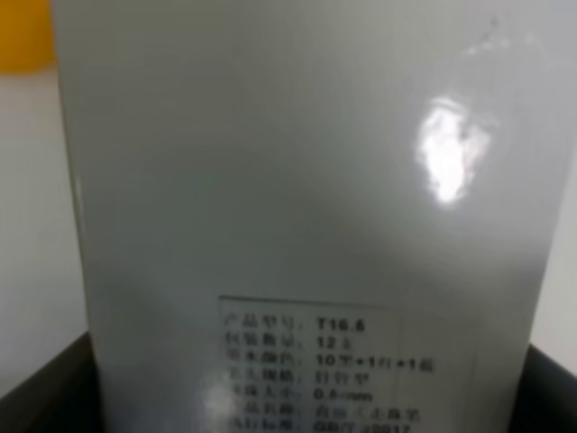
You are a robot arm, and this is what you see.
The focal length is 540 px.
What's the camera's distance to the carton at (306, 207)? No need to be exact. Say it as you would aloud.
eight centimetres
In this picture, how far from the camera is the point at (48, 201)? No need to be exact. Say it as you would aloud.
thirty-four centimetres
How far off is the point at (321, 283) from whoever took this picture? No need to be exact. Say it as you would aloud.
eight centimetres
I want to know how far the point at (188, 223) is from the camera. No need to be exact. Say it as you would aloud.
eight centimetres
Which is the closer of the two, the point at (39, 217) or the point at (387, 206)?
the point at (387, 206)
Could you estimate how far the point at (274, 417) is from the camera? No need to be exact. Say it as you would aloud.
eight centimetres
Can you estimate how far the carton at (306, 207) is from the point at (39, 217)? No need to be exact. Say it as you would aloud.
thirty centimetres
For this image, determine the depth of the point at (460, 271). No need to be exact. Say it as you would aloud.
eight centimetres
